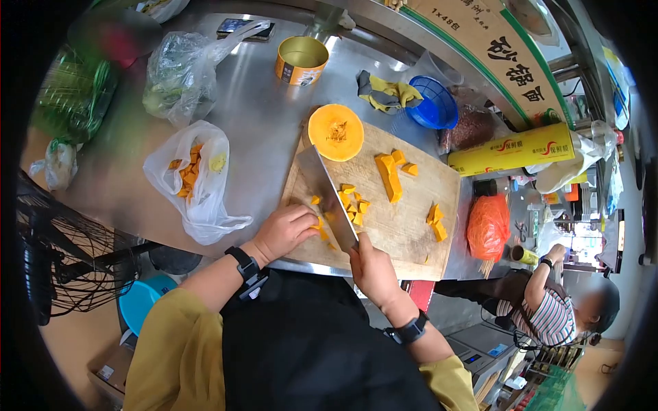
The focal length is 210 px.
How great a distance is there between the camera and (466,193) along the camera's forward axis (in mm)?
644

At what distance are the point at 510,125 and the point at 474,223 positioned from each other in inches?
15.32

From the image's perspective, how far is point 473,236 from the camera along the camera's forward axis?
0.60 meters

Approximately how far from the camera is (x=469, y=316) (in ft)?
6.68

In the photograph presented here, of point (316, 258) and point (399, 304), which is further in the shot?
point (316, 258)

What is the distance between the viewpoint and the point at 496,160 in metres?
0.44

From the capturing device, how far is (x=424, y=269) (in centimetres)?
52.2

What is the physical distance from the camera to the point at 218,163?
31.4cm

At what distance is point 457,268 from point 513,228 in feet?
1.98

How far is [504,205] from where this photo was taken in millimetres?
592

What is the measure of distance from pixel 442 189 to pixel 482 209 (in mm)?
206

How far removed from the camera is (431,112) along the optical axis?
0.56 m

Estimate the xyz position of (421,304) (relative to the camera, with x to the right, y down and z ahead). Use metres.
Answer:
(0.552, 0.615, 1.209)

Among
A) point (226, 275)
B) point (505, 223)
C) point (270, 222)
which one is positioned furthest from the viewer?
point (505, 223)

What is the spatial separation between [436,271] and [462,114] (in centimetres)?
48.9

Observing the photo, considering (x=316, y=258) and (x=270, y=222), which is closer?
(x=270, y=222)

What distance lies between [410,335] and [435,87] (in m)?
0.69

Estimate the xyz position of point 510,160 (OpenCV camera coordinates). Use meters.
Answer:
(0.443, -0.130, 0.394)

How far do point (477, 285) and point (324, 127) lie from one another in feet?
3.45

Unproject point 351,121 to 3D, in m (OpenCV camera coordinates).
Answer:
(0.029, -0.182, 0.403)

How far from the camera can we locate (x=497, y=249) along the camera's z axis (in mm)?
574

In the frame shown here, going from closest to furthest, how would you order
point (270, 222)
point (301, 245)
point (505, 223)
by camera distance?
point (270, 222) → point (301, 245) → point (505, 223)

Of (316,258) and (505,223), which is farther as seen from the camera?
(505,223)
